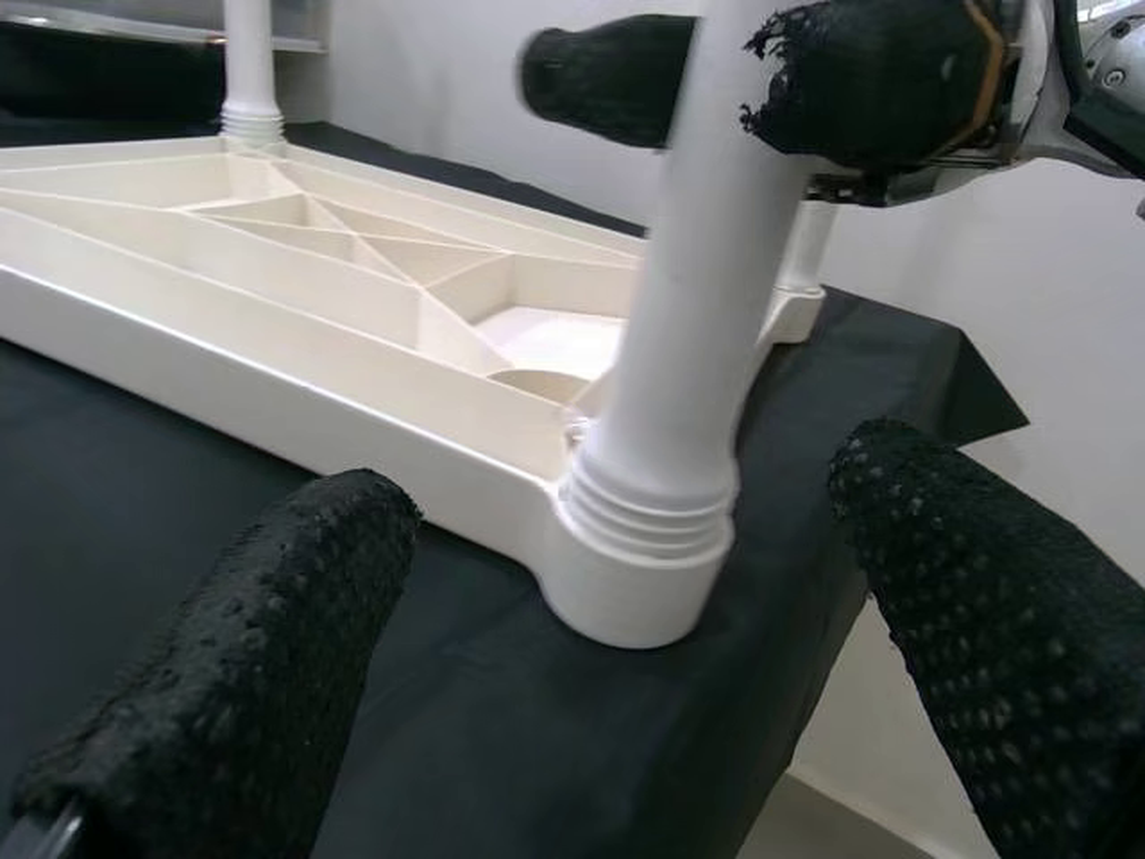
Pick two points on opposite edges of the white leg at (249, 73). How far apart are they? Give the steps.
True span ≈ 3.7 cm
Opposite edges: (226, 73), (272, 73)
Span in pixels = 272 − 226 = 46 px
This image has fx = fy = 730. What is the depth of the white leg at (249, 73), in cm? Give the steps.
Distance = focal length × true span ÷ span in pixels = 730 × 3.7 ÷ 46 = 58.7 cm
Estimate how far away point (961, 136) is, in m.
0.185
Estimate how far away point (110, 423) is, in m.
0.291
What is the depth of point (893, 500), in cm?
8.6
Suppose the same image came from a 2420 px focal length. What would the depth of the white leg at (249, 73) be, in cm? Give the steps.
Distance = focal length × true span ÷ span in pixels = 2420 × 3.7 ÷ 46 = 194.7 cm
